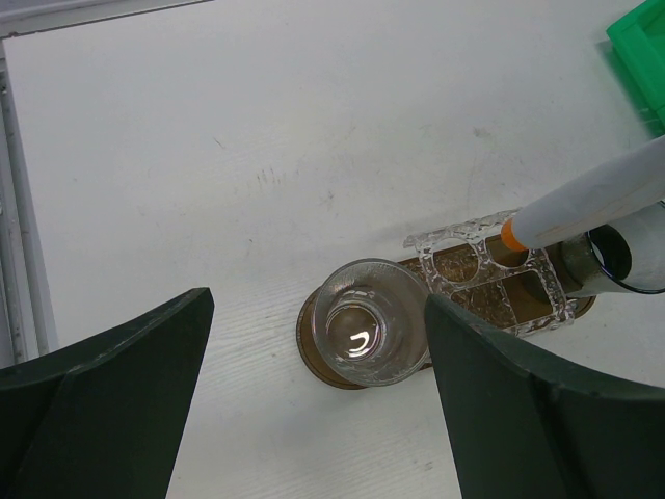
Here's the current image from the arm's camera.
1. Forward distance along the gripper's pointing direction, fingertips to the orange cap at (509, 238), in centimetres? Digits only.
10.4
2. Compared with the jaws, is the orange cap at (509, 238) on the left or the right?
right
